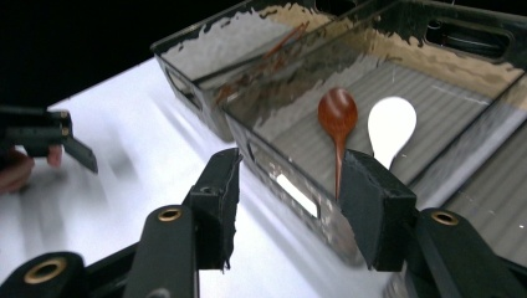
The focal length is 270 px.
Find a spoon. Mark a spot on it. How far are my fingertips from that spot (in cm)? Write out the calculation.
Where the fingertips would meet: at (284, 164), depth ≈ 11.2 cm
Spoon: at (392, 121), depth ≈ 26.0 cm
Ahead = object depth - fingertip depth = 26.0 - 11.2 = 14.8 cm
Right of the fingertips ≈ 11.5 cm
Down from the fingertips ≈ -3.4 cm
Straight-line distance = √(ahead² + right² + down²) = √(14.8² + 11.5² + (-3.4)²) = 19.0 cm
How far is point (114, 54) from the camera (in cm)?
68.9
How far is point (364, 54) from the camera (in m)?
0.324
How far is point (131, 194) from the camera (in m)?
0.287
